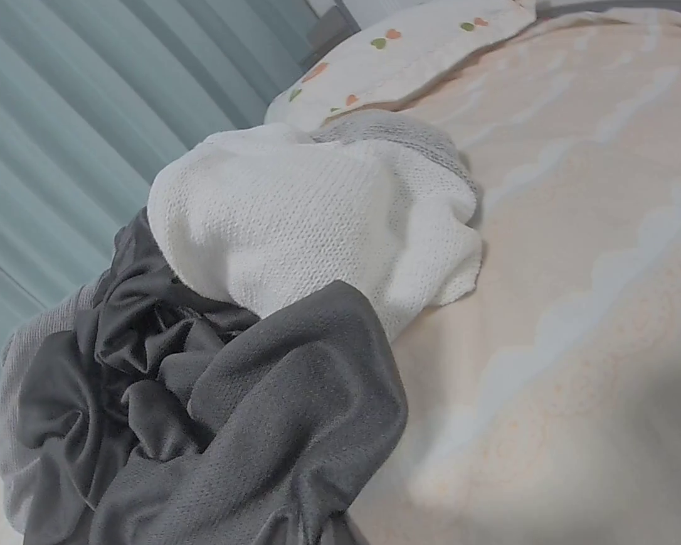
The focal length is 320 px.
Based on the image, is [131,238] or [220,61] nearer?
[131,238]

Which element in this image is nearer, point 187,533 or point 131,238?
point 187,533

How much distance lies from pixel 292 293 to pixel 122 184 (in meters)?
1.350

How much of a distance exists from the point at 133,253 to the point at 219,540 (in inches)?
8.45

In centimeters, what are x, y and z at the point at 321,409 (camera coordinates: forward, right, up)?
(9.5, -0.5, -4.2)

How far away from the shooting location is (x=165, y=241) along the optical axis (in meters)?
0.130

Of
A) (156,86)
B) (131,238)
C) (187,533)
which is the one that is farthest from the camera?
(156,86)

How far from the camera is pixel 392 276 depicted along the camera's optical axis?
13.6cm

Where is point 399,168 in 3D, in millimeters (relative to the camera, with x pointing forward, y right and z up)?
(147, 27, 47)

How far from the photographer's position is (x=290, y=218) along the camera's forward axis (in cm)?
13.0

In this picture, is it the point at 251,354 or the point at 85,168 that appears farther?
the point at 85,168

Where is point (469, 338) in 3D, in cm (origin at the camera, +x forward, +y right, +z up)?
(11.5, 4.8, -2.3)

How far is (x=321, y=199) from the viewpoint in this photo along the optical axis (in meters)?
0.133

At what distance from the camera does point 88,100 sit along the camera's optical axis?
0.966m

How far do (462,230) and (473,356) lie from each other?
0.180ft

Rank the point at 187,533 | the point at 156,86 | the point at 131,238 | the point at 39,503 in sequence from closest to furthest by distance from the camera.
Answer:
1. the point at 187,533
2. the point at 39,503
3. the point at 131,238
4. the point at 156,86

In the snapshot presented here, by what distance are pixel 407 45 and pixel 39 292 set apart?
1691 mm

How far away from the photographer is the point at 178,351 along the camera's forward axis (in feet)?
0.570

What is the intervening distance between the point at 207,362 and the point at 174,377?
0.086 feet

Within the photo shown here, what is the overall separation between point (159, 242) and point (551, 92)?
0.978 feet

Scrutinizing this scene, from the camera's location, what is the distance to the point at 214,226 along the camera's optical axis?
0.131 metres

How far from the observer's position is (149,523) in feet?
0.276

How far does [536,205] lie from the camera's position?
14.6cm
